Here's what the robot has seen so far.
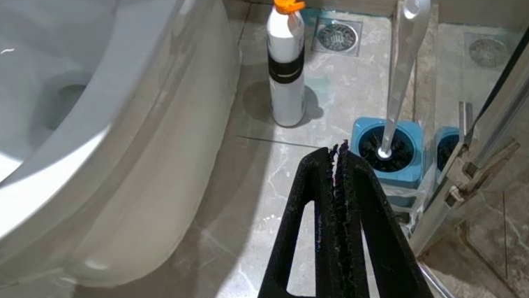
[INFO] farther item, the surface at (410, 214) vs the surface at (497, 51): the surface at (497, 51)
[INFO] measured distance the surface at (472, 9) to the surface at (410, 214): 466 mm
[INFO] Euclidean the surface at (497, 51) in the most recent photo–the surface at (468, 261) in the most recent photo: 443 mm
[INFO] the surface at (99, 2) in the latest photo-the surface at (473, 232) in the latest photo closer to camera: the surface at (99, 2) in the latest photo
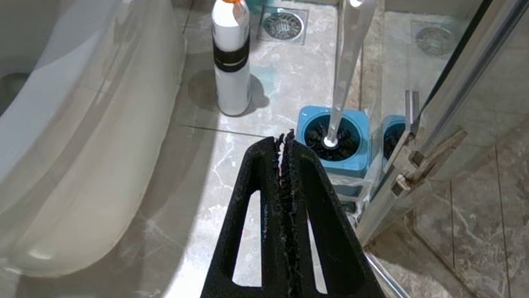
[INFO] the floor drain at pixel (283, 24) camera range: 934 mm
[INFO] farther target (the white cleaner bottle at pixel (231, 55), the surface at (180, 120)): the surface at (180, 120)
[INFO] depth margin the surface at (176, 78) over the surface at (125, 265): 168 mm
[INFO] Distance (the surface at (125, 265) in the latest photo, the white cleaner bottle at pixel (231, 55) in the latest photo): 357 mm
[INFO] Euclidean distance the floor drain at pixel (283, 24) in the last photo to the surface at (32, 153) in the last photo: 670 mm
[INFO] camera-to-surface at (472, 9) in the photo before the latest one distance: 871 mm
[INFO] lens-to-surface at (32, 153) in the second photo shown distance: 353 mm
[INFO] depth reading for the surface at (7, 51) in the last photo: 591 mm
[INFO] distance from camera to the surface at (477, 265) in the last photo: 673 mm
